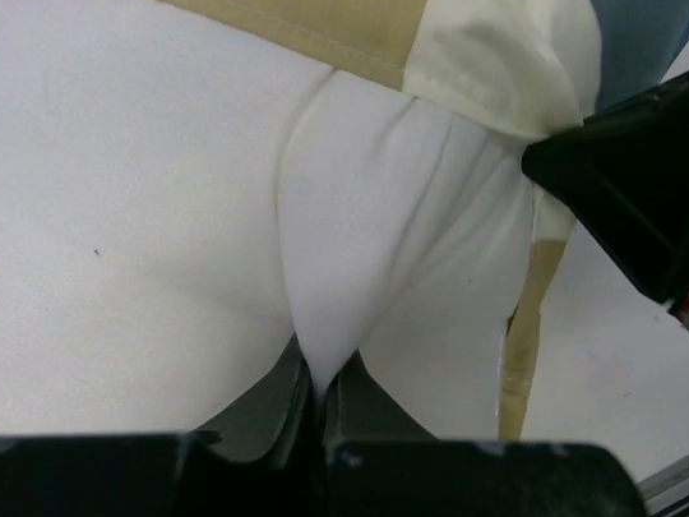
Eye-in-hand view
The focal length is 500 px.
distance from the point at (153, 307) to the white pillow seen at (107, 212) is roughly 42mm
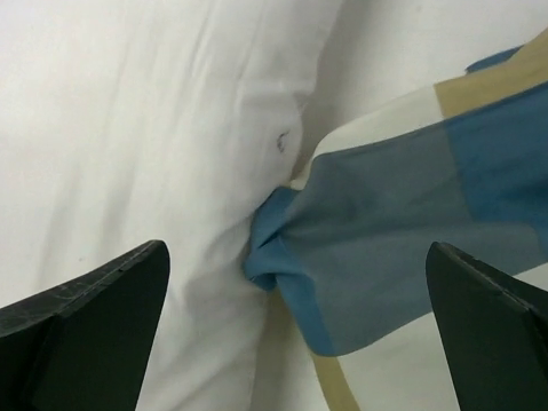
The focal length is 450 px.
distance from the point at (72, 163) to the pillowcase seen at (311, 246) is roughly 157mm
